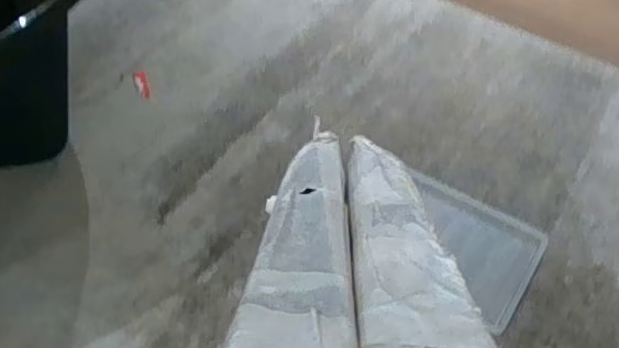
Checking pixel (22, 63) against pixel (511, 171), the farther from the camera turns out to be pixel (511, 171).
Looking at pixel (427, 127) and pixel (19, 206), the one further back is pixel (427, 127).
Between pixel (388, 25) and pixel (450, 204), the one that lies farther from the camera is pixel (388, 25).
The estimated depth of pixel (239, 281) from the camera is 86.5 centimetres.
